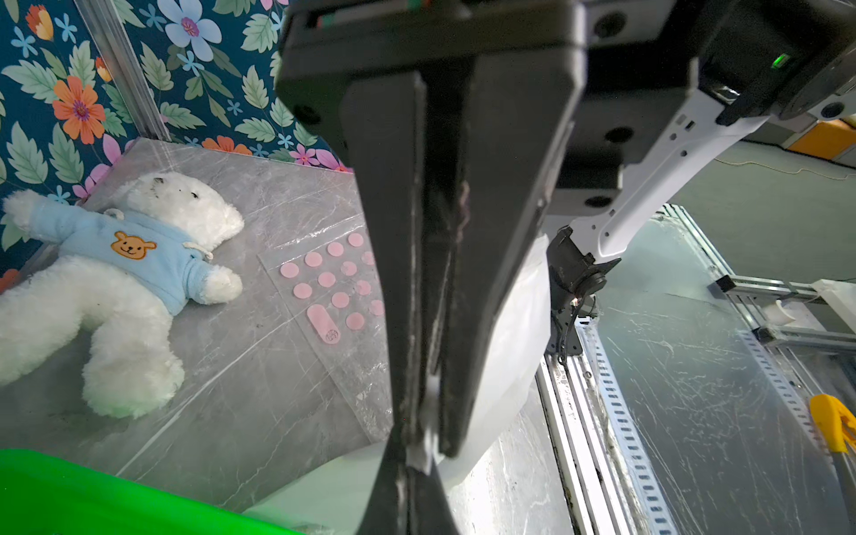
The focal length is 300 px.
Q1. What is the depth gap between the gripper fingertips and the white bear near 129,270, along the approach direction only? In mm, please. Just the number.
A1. 233

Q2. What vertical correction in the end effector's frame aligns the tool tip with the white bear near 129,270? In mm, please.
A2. 63 down

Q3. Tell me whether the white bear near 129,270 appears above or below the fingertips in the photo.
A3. above

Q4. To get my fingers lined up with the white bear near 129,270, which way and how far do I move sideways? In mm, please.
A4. 315 to the left

